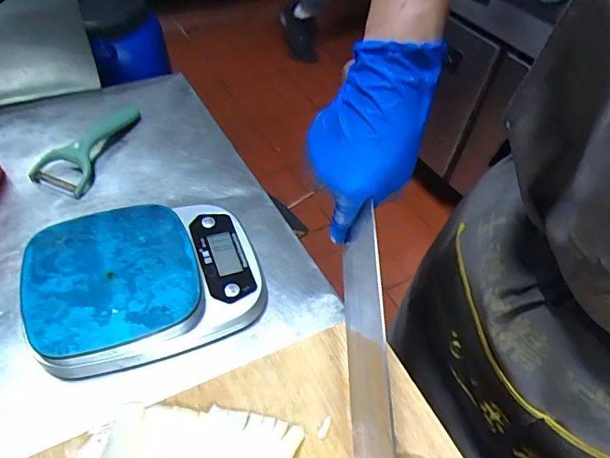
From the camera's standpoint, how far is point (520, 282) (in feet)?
1.004

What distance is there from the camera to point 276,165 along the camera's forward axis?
1447 mm

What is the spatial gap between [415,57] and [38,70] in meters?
0.475

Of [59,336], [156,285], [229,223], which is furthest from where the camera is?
[229,223]

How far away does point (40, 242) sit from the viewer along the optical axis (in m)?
0.385

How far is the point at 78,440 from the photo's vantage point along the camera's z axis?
304mm

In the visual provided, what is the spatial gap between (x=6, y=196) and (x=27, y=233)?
0.057 metres

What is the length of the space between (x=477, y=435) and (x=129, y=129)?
1.651ft

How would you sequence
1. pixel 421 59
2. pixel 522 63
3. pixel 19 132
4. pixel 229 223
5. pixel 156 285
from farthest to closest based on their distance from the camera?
pixel 522 63
pixel 19 132
pixel 229 223
pixel 156 285
pixel 421 59

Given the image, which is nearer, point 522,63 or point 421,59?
point 421,59

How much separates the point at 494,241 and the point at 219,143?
1.077 feet

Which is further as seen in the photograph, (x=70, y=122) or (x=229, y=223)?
(x=70, y=122)

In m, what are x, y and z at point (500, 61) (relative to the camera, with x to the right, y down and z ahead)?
(0.468, -0.401, 1.072)

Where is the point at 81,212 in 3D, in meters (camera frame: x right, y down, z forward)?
(-0.227, -0.017, 0.454)

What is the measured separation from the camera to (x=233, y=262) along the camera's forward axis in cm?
41.4

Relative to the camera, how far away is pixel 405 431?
12.78 inches

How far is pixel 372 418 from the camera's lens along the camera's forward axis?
0.326 metres

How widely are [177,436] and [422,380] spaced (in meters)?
0.311

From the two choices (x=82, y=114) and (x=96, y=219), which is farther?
(x=82, y=114)

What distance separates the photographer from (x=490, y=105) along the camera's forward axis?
113.4 cm

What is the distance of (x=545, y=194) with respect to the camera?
26.1 cm

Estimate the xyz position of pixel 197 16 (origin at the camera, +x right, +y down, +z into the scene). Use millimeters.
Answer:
(-467, -922, 1938)

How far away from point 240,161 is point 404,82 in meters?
0.266
